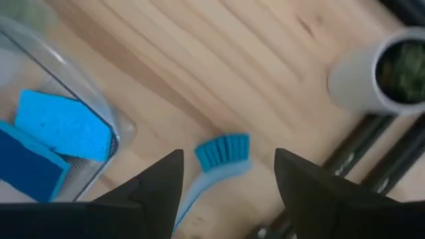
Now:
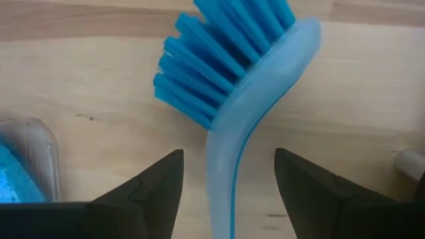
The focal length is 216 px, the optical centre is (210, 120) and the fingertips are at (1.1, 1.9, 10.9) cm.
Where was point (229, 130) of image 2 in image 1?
[210, 176]
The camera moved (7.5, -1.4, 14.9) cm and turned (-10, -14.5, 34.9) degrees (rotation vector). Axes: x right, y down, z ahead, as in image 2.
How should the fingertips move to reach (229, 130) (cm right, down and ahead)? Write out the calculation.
In image 1: (210, 176)
Lens distortion: small
With the camera's turn undone = (210, 176) rotated by (10, 14.5, -34.9) degrees = (284, 114)
Shift in x = 284 − 229 = 55 px
Pixels from centre = 284 − 210 = 74 px
Depth = (focal length × move right − pixels from centre × move ahead) / shift = (216 × 7.5 − 74 × 14.9) / 55 = (1620 − 1102.6) / 55 = 517.4 / 55 = 9.4 cm
Right of the camera = (x − centre x) × depth / focal length = (229 − 210) × 9.4 / 216 = 0.8 cm
Down from the camera = (y − centre y) × depth / focal length = (130 − 120) × 9.4 / 216 = 0.4 cm
From the fingertips = (right, down, depth) − fingertips = (0.8, 0.4, 9.4) − (1.1, 1.9, 10.9) = (-0.3, -1.5, -1.5) cm
Would closing now pinch that exact spot? no
